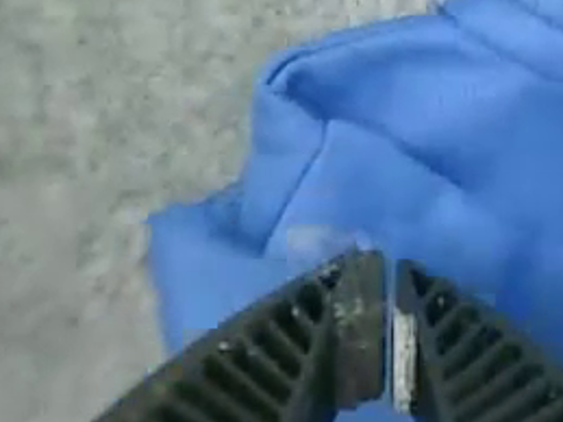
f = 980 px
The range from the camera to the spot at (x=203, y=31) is 15.8 centimetres.
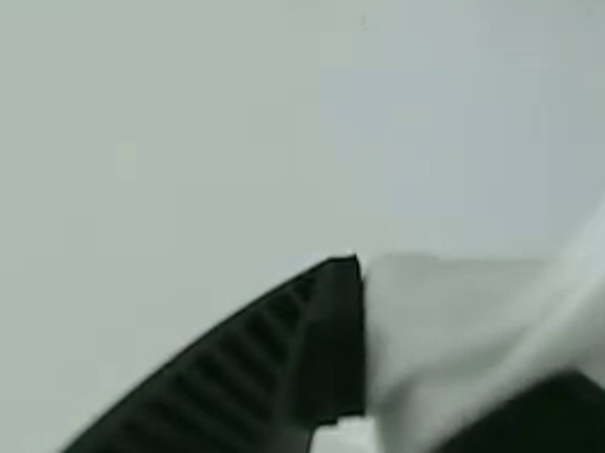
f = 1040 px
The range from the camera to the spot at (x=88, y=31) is 26.9 centimetres.
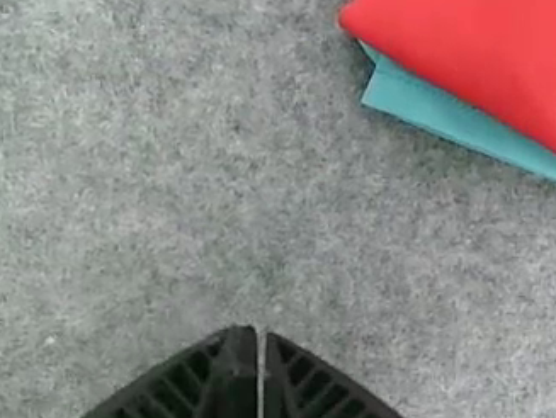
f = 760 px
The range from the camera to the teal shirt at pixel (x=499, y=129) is 22.9 centimetres.
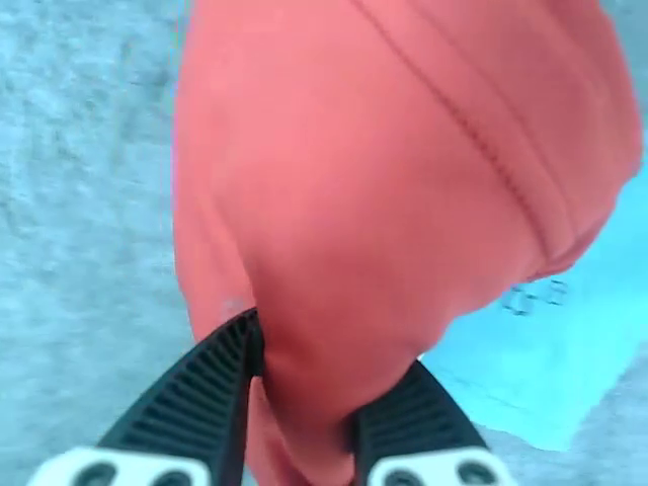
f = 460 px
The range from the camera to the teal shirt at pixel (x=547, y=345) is 22.9 centimetres.
